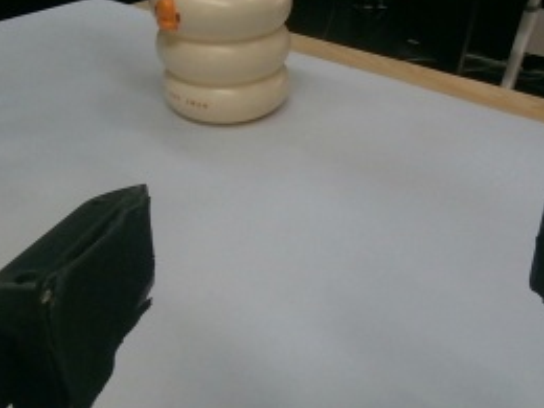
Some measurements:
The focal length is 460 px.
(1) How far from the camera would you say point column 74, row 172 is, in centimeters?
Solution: 30.5 centimeters
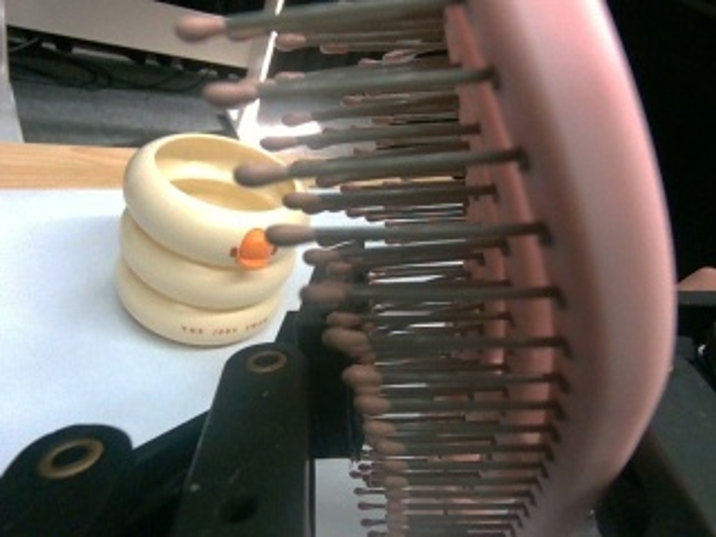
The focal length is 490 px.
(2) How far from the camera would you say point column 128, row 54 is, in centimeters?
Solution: 201.1 centimeters
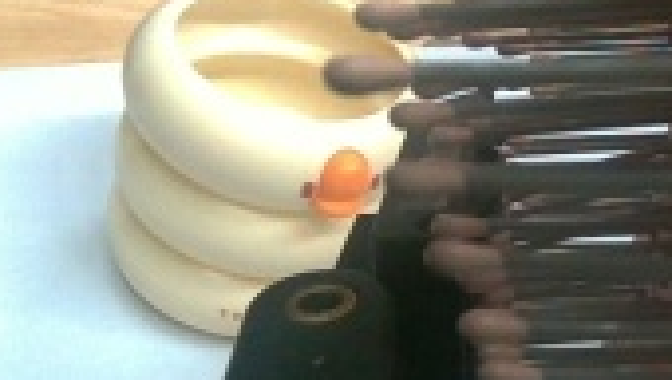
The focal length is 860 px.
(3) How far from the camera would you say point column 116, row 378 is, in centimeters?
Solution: 30.9 centimeters
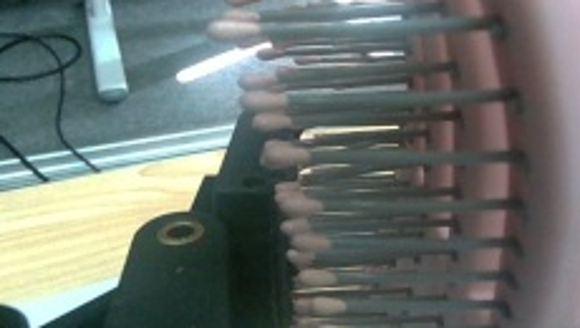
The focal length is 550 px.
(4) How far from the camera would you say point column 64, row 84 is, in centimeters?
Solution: 135.9 centimeters
